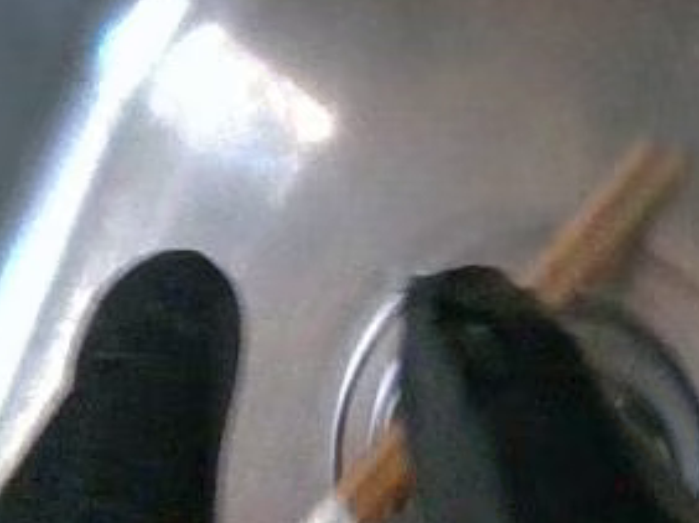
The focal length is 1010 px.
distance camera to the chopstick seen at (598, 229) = 24.2 cm
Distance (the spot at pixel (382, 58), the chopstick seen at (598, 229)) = 8.7 cm
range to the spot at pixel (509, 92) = 26.9 cm
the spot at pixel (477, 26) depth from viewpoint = 28.0 cm
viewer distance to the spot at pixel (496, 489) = 7.1 cm
